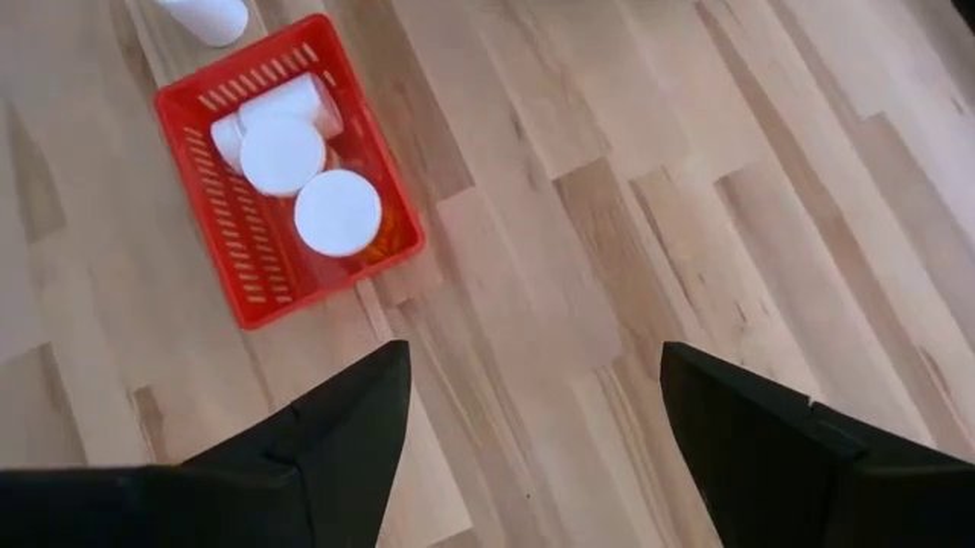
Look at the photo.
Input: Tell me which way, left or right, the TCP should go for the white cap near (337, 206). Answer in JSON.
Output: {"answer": "left"}
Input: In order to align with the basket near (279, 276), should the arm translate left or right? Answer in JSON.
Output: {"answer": "left"}
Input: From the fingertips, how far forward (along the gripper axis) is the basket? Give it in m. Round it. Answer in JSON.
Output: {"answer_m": 0.20}
